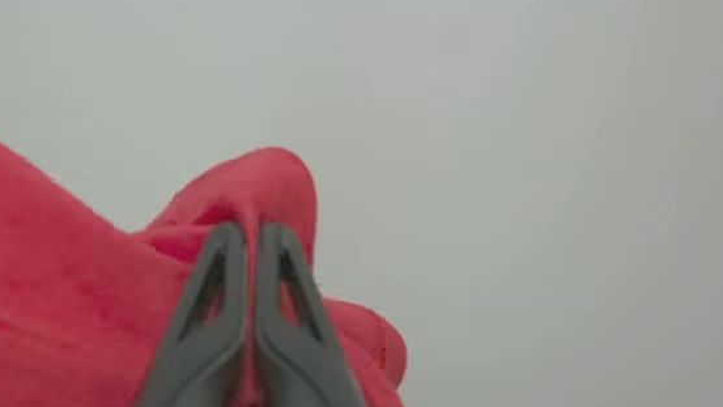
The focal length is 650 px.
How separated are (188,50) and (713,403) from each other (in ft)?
1.671

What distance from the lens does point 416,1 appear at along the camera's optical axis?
536 millimetres

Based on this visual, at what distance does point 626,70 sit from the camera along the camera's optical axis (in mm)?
557

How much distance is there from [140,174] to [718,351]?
0.491 m

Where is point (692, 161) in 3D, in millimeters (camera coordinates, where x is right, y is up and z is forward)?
(258, 34, 554)

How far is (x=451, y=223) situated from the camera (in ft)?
1.893

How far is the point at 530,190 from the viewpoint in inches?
22.51

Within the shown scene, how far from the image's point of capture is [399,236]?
579 mm

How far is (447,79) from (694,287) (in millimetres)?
249

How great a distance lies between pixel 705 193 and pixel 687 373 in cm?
14.2

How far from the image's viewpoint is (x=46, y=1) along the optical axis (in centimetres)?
51.5

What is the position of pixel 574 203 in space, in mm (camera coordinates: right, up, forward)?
(171, 1, 566)

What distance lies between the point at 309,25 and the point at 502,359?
32.6cm

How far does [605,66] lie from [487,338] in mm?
248

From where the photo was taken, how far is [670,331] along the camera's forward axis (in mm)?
553

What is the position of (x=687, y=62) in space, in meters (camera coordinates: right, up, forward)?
(0.258, 0.114, 0.554)

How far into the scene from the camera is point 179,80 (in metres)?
0.542

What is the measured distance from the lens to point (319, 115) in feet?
1.830
